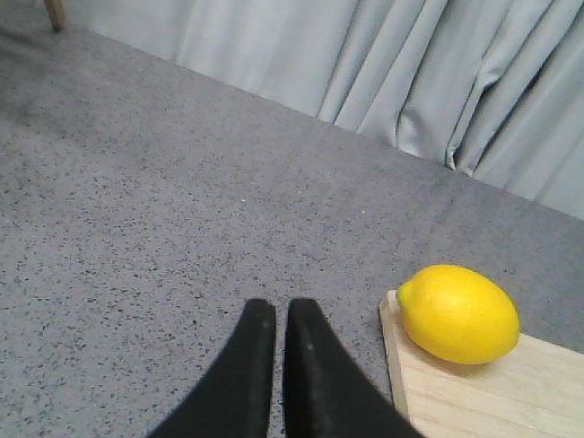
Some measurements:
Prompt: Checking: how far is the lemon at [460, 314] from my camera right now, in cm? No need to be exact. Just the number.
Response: 37

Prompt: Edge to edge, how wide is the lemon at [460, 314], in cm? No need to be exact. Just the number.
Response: 8

